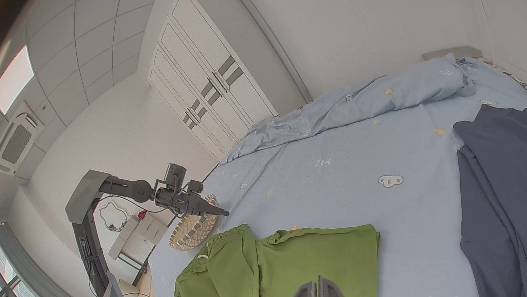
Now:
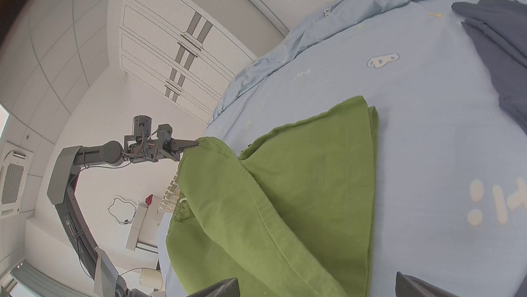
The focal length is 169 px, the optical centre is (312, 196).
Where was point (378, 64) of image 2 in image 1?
[386, 183]
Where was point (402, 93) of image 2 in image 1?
[399, 221]
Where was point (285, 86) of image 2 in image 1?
[307, 169]
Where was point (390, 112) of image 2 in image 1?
[389, 236]
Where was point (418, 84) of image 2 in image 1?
[411, 216]
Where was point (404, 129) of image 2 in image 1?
[395, 253]
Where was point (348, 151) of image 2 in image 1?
[359, 264]
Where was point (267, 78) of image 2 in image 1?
[288, 146]
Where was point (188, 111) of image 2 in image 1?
[201, 141]
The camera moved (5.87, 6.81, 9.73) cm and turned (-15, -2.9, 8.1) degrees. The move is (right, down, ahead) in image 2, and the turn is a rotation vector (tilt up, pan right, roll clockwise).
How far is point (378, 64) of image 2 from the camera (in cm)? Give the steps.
Match in image 1: (386, 183)
Lens distortion: too large to triangulate
Estimated depth: about 20.6 cm
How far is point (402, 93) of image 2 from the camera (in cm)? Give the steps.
Match in image 1: (399, 221)
Lens distortion: too large to triangulate
Estimated depth: about 15.8 cm
